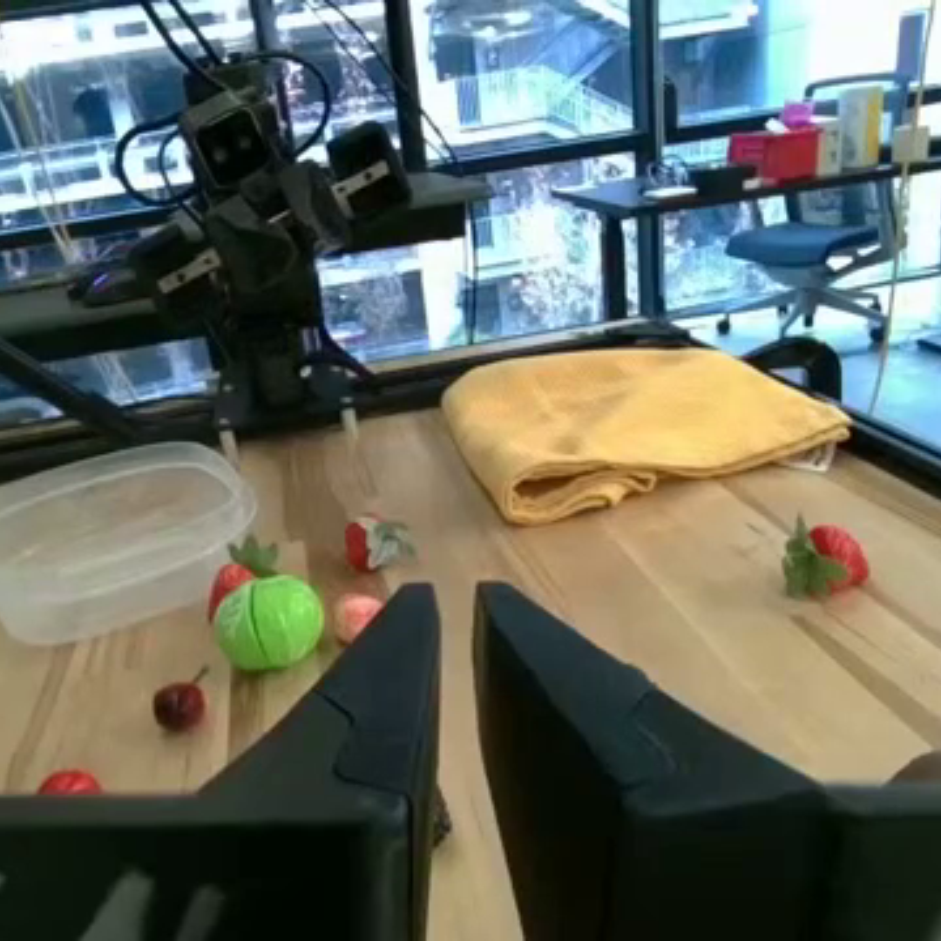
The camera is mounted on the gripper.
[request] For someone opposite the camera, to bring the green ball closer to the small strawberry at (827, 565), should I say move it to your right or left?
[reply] left
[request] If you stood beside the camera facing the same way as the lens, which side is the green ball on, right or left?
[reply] left
